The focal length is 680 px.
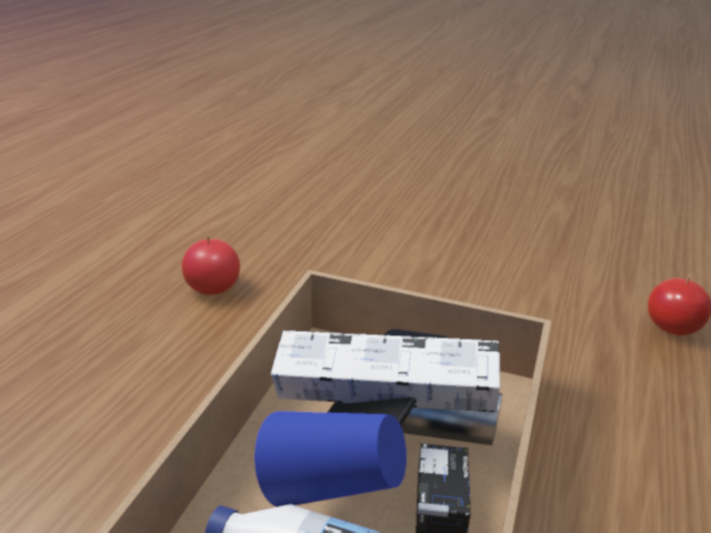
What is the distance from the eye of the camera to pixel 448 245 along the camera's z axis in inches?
37.19

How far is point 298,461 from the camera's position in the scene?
1.580ft

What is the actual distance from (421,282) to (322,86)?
0.86 m

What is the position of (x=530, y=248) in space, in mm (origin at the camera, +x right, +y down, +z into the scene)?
(244, -26, 944)

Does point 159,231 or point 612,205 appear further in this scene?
point 612,205

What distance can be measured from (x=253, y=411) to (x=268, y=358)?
5.3 centimetres

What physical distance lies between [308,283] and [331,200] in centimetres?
35.2

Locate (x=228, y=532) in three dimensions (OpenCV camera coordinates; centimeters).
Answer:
(-9.2, 19.2, 49.0)

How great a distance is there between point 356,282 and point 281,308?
9.0cm

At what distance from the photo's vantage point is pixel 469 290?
0.85m

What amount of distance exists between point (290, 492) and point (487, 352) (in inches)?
7.80

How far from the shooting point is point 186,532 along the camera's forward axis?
21.10 inches

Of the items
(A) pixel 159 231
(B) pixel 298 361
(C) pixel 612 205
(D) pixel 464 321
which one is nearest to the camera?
(B) pixel 298 361

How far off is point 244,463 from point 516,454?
0.798 feet

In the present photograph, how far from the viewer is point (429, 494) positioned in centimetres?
53.0

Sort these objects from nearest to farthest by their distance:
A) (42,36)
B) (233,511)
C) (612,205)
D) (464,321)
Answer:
(233,511) → (464,321) → (612,205) → (42,36)

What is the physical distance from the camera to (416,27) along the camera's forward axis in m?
2.14

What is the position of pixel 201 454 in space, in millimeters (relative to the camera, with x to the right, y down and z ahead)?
(-128, 157, 563)

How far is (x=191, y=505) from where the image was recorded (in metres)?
0.56

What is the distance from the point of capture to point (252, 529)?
1.574 ft

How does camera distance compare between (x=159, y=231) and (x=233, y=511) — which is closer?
(x=233, y=511)

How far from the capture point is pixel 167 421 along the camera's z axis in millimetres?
644
